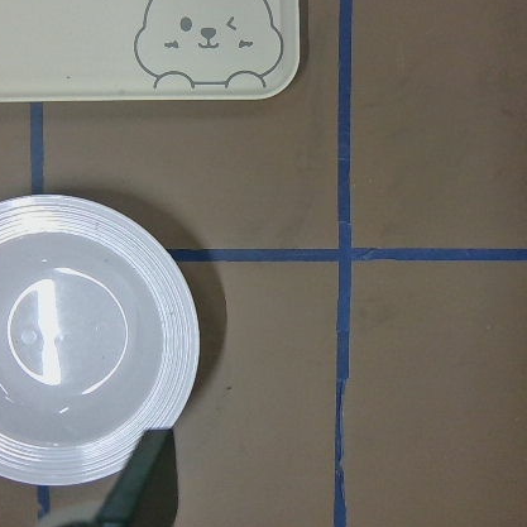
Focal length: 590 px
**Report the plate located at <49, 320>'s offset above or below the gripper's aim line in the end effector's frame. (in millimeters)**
In the end effector's frame, the vertical correction needed to align with the plate located at <49, 320> is 51 mm down.

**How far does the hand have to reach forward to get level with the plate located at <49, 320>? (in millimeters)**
Only counting the approach direction, the plate located at <49, 320> is forward of the fingertip plane by 302 mm.

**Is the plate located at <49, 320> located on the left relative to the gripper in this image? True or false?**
True.

